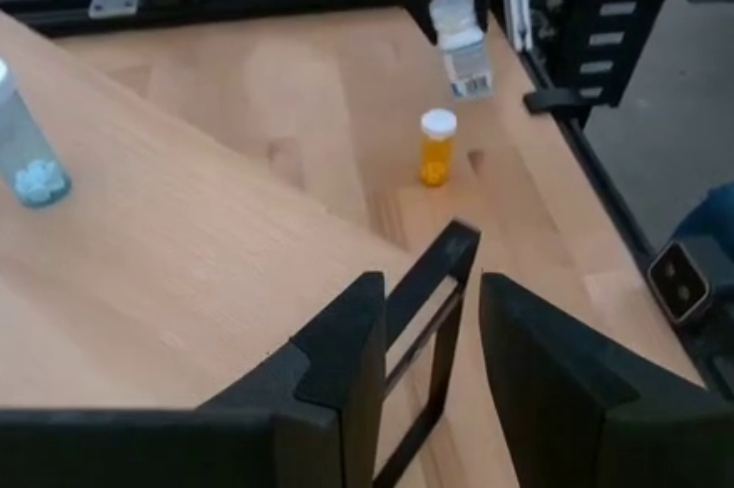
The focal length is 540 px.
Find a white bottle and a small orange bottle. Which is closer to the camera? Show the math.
White bottle: at (467, 61), depth ≈ 46.6 cm
Small orange bottle: at (437, 119), depth ≈ 41.0 cm
Comparison: 41.0 < 46.6
Closer: small orange bottle
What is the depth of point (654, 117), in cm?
185.7
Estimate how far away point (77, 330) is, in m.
0.203
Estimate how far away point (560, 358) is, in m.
0.070
